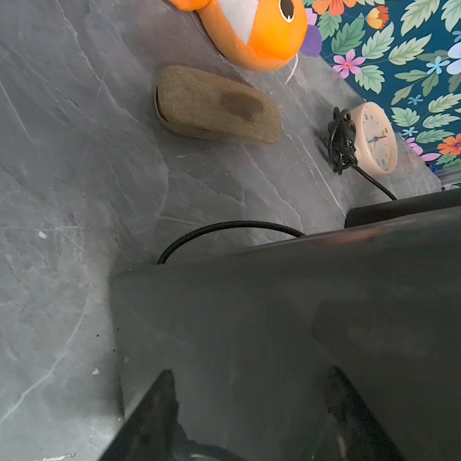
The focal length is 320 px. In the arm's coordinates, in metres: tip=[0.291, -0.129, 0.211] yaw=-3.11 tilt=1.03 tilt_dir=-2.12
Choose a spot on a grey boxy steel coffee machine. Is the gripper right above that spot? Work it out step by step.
Grey boxy steel coffee machine: at (382, 322)
Going straight down, the gripper lands at: (76, 348)
Error right in the image ≈ 0.015 m
Error up in the image ≈ 0.017 m
Image right, in the arm's axes = (cos(yaw), sin(yaw)) = (cos(-3.11), sin(-3.11)) = (-1.000, -0.032)
Image up, in the arm's axes = (-sin(yaw), cos(yaw)) = (0.032, -1.000)
Move = error right · image right + error up · image up = 0.015 · (-1.000, -0.032) + 0.017 · (0.032, -1.000) = (-0.014, -0.017) m
Target = tip + move = (0.291, -0.129) + (-0.014, -0.017) = (0.277, -0.146) m
Distance to move = √((-0.014)² + (-0.017)²) = 0.022 m
Lined up (within 0.02 m)? 0.022 ≥ 0.02, so no
